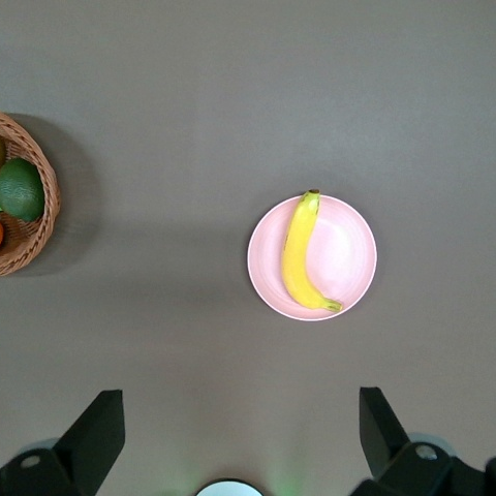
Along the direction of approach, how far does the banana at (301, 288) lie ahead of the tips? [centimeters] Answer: around 44.1 centimeters
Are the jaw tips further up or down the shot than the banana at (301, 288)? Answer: down
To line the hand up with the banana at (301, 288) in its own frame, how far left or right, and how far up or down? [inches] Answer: right: 2.6 inches, down: 2.0 inches
